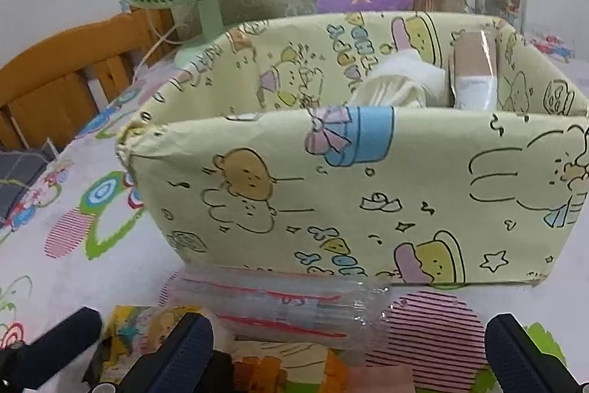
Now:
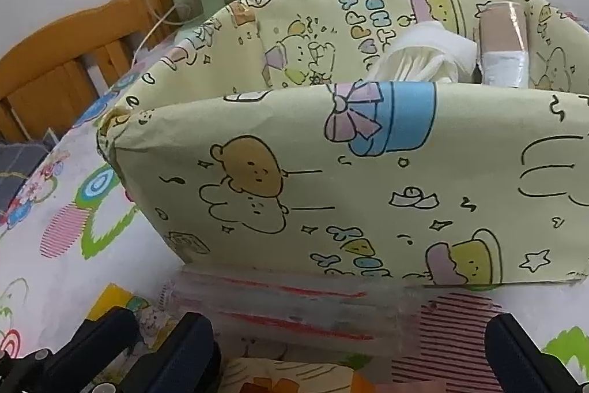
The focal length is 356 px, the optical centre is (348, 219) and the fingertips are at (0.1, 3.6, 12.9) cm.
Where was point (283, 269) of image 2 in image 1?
[270, 266]
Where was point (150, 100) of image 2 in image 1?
[161, 116]
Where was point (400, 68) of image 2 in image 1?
[376, 93]
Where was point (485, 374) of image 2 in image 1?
[451, 362]
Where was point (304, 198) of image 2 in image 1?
[289, 202]
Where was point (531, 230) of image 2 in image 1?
[486, 232]
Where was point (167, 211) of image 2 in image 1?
[173, 212]
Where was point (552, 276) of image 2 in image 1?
[513, 276]
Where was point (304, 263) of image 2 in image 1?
[289, 261]
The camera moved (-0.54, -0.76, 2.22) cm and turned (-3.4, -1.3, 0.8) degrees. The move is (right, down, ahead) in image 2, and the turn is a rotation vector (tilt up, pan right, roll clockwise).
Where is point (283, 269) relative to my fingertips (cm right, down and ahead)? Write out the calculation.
Match in image 1: (270, 266)
Lens distortion: small
Corrected for the turn = (270, 266) rotated by (3.4, 1.3, -0.8) degrees = (279, 245)
Disparity in y = 245 − 269 = -24 px
Pixels from centre = 245 − 219 = 26 px
Depth = (focal length × move down − pixels from centre × move ahead) ÷ disparity = (356 × (-0.76) − 26 × 2.22) ÷ (-24) = (-270.56 − 57.72) ÷ (-24) = -328.28 ÷ (-24) = 13.7 cm
Right of the camera = (x − centre x) × depth ÷ focal length = (283 − 348) × 13.7 ÷ 356 = -2.5 cm
Down from the camera = (y − centre y) × depth ÷ focal length = (269 − 219) × 13.7 ÷ 356 = 1.9 cm
From the fingertips = (right, down, depth) − fingertips = (-2.5, 1.9, 13.7) − (0.1, 3.6, 12.9) = (-2.6, -1.7, 0.8) cm
Is that point where the fingertips would close? maybe
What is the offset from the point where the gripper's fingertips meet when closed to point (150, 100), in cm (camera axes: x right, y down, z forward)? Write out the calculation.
Match in image 1: (161, 116)
Lens distortion: too large to triangulate
Estimated depth ≈ 12.1 cm
Right of the camera ≈ -7.9 cm
Down from the camera ≈ -4.7 cm
From the fingertips = (right, down, depth) − fingertips = (-7.9, -4.7, 12.1) − (0.1, 3.6, 12.9) = (-8.0, -8.3, -0.8) cm
Is that point where the fingertips would close? no
